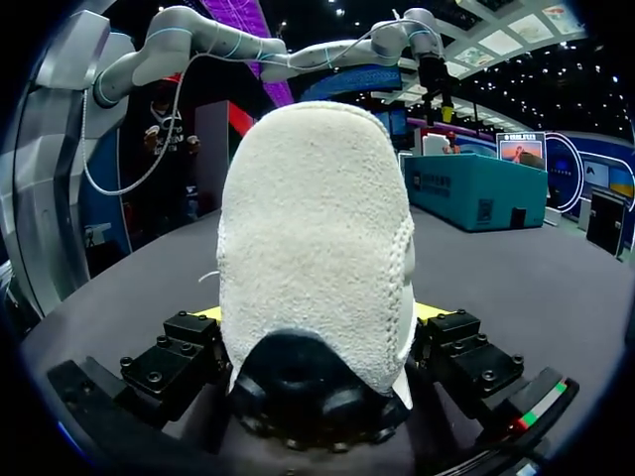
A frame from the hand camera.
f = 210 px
How far away from the viewer does point column 424, row 317 sit? Tell me briefly.
=> About 80 mm.
distance from point column 366, row 219 to point column 424, row 317? Tell me briefly.
=> Roughly 62 mm in a straight line.
Could you estimate how far point column 433, row 183 is from the camera? Answer in a sentence.
=> It's roughly 450 mm from the lens.
